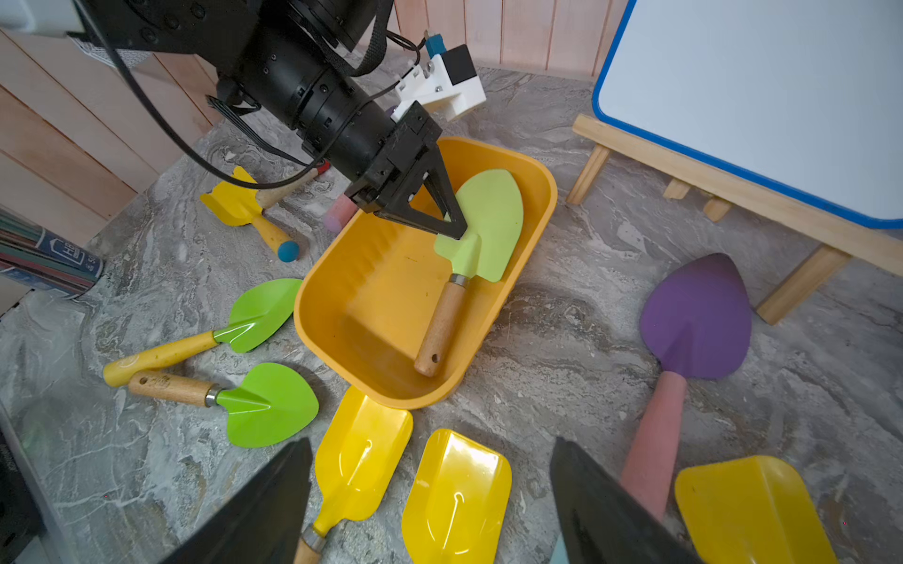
How much reach is still needed along the approach axis to get level with the yellow blade at column 368, row 433?
(A) 12.2 cm
(B) 21.1 cm
A
What's the spacing between the jaw tips and the purple shovel at column 697, row 318?
(A) 27.3 cm
(B) 125.6 cm
(C) 269.5 cm
(D) 58.5 cm
A
How far is the yellow blade at column 368, row 433 displaced sideways from the gripper fingers?
(A) left: 5.6 cm
(B) right: 5.6 cm
A
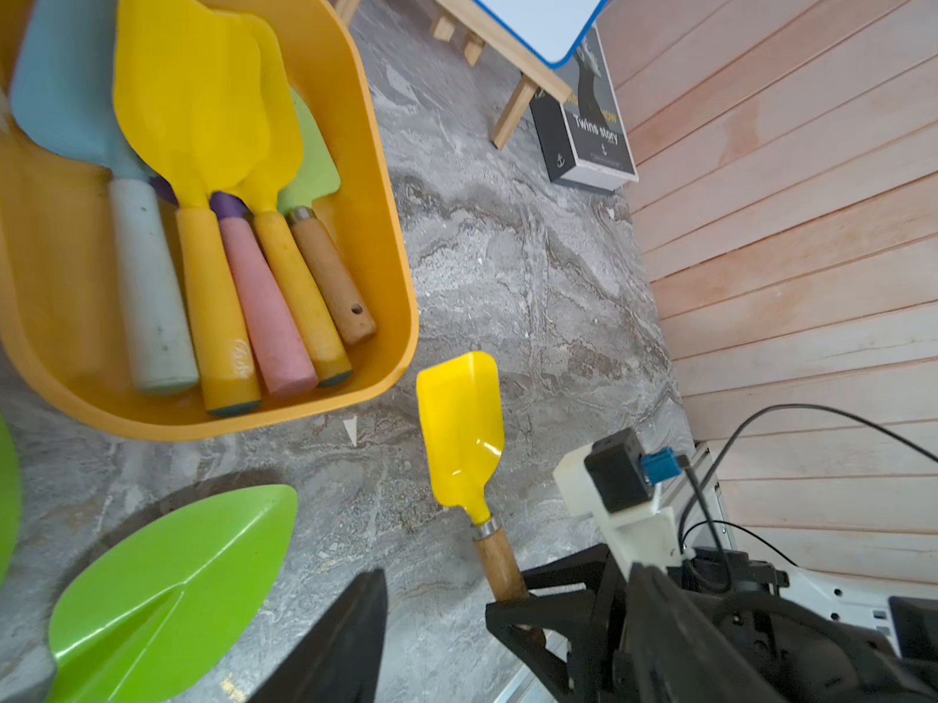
How much reach is still needed along the approach axis to get level with the storage box at column 38, row 196?
(A) 9.2 cm
(B) 19.4 cm
(C) 28.0 cm
(D) 13.4 cm
D
What's the spacing between the jaw tips and the wooden handle at column 351, row 316?
(A) 10.7 cm
(B) 34.9 cm
(C) 19.3 cm
(D) 63.1 cm
C
How far is the storage box at column 38, row 196 displaced sideways from the gripper fingers?
(A) left: 21.8 cm
(B) right: 21.8 cm
A
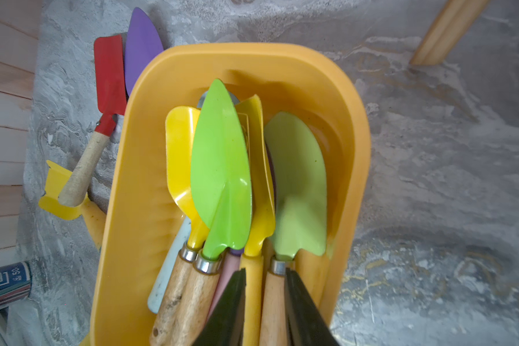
How much reach is still needed along the approach axis to get level with the blade at column 108, row 50?
(A) 11.2 cm
(B) 22.0 cm
(C) 8.0 cm
(D) 15.7 cm
B
How far is the blade at column 108, row 50 displaced sideways from the gripper fingers?
(A) right: 20.3 cm
(B) left: 20.3 cm
B
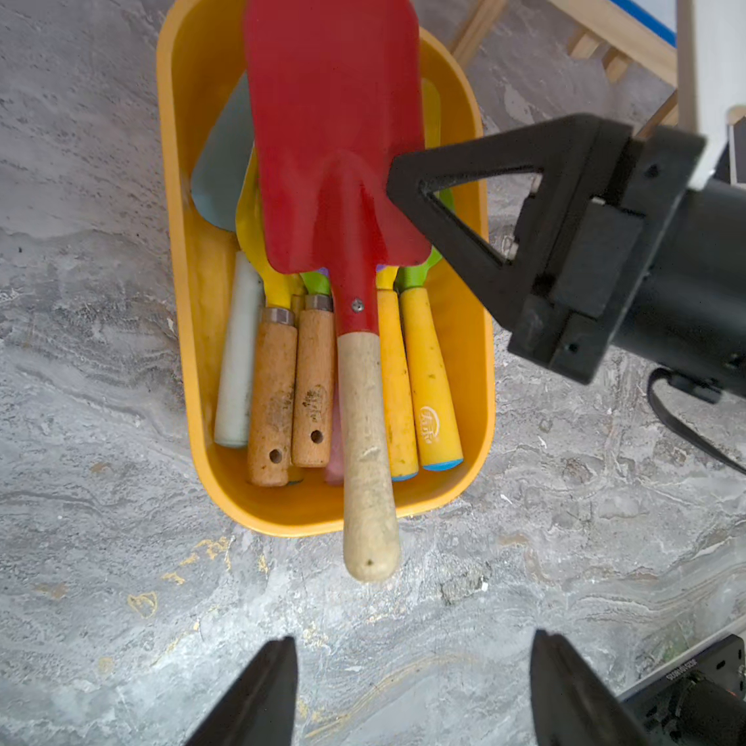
How much reach is still needed along the approach axis to get level with the yellow handle at column 432, row 392?
(A) 61.1 cm
(B) 16.9 cm
(C) 8.9 cm
(D) 32.1 cm
B
How far is the wooden handle at column 370, row 532 displaced sideways from the gripper fingers?
Left: 1.6 cm
